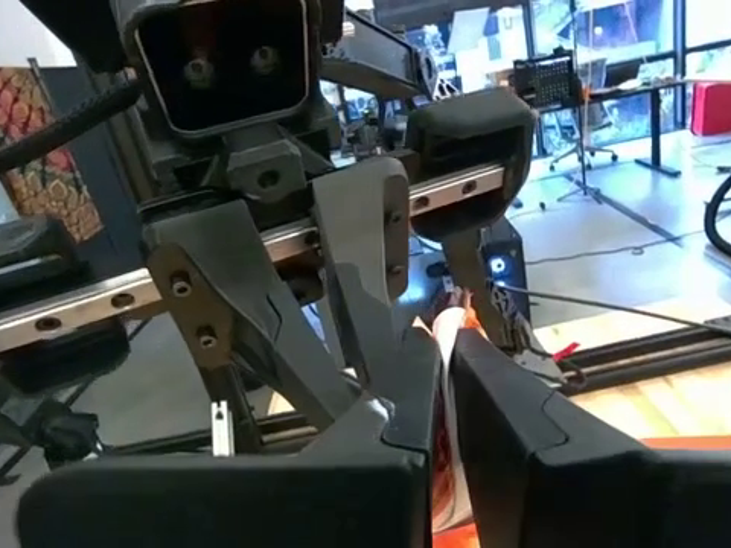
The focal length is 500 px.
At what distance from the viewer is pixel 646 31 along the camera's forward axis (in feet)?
13.45

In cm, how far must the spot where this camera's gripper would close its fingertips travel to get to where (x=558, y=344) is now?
72.4

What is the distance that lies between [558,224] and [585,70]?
4.528 feet

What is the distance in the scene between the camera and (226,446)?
2.098 feet

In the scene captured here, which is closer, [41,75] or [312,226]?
[312,226]

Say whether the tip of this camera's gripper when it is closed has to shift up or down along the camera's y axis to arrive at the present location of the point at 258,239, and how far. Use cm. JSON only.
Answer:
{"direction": "up", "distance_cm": 2.7}

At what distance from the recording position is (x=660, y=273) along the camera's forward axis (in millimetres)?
2537

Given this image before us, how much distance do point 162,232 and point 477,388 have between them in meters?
0.09

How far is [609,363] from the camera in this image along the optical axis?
681mm

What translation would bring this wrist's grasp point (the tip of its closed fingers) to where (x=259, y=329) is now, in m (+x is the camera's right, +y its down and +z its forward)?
(-0.046, -0.004, 0.018)

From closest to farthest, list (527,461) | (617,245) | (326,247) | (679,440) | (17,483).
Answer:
(527,461), (326,247), (679,440), (17,483), (617,245)

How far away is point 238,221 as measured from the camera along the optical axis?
0.439ft

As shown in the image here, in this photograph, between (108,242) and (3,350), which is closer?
(3,350)

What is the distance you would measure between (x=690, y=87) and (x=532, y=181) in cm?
171.9

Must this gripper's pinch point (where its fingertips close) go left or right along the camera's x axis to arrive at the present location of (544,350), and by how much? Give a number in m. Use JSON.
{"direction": "right", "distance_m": 0.245}

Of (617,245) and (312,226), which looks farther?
(617,245)

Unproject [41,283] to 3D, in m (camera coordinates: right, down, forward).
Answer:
(-0.093, 0.003, 0.149)

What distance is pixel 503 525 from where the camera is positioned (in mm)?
70

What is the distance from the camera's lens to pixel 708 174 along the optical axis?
3734 millimetres

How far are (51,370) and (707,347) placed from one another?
0.76m

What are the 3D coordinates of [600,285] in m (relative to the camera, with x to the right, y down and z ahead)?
(1.274, 0.061, 2.576)

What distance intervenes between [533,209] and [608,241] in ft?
3.21

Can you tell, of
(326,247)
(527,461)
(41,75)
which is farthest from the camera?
(41,75)

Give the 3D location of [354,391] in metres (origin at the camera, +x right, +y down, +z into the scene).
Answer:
(-0.003, 0.028, 0.119)

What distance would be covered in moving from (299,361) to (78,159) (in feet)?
12.15

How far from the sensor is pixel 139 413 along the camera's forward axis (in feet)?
8.50

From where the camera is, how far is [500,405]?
0.07 metres
